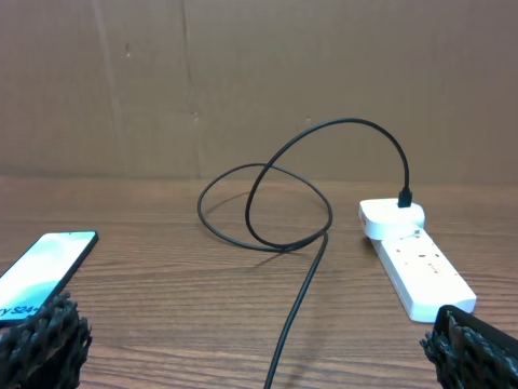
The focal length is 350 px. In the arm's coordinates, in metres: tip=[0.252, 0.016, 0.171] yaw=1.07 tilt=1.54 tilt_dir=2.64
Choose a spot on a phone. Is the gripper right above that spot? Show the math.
Phone: at (36, 277)
Where the gripper would land: below the image
Error right in the image ≈ -0.259 m
Error up in the image ≈ 0.234 m
Image right, in the arm's axes = (cos(yaw), sin(yaw)) = (cos(1.07), sin(1.07)) = (0.480, 0.877)
Image up, in the arm's axes = (-sin(yaw), cos(yaw)) = (-0.877, 0.480)
Move = error right × image right + error up × image up = -0.259 × (0.480, 0.877) + 0.234 × (-0.877, 0.480) = (-0.330, -0.115) m
New position = tip + move = (0.252, 0.016) + (-0.330, -0.115) = (-0.078, -0.099) m
Distance to move = √((-0.330)² + (-0.115)²) = 0.349 m
Lined up (within 0.02 m)? 0.349 ≥ 0.02, so no
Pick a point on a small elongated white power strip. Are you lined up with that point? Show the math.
Small elongated white power strip: at (430, 284)
Where the gripper would land: below the image
Error right in the image ≈ 0.157 m
Error up in the image ≈ 0.194 m
Image right, in the arm's axes = (cos(yaw), sin(yaw)) = (cos(1.07), sin(1.07)) = (0.480, 0.877)
Image up, in the arm's axes = (-sin(yaw), cos(yaw)) = (-0.877, 0.480)
Move = error right × image right + error up × image up = 0.157 × (0.480, 0.877) + 0.194 × (-0.877, 0.480) = (-0.095, 0.231) m
New position = tip + move = (0.252, 0.016) + (-0.095, 0.231) = (0.157, 0.247) m
Distance to move = √((-0.095)² + 0.231²) = 0.250 m
Lined up (within 0.02 m)? 0.250 ≥ 0.02, so no
